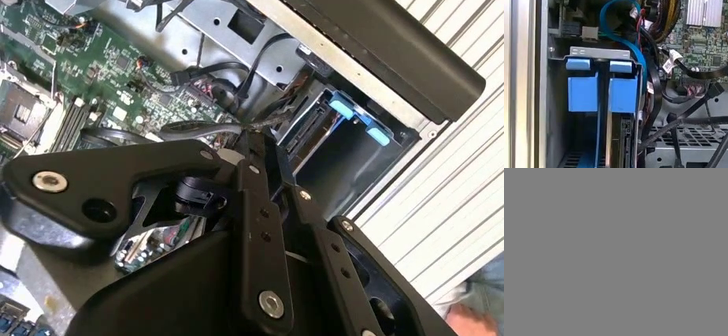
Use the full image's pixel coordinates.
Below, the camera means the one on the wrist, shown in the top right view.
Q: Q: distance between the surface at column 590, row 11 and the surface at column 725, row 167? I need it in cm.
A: 21.2 cm
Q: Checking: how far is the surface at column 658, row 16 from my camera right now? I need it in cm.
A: 28.1 cm
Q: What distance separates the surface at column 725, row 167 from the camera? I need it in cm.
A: 27.6 cm
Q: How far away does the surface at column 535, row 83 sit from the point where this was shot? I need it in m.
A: 0.202 m
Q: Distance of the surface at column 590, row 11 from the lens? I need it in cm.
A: 28.3 cm
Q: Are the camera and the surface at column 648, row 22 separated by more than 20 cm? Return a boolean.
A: true
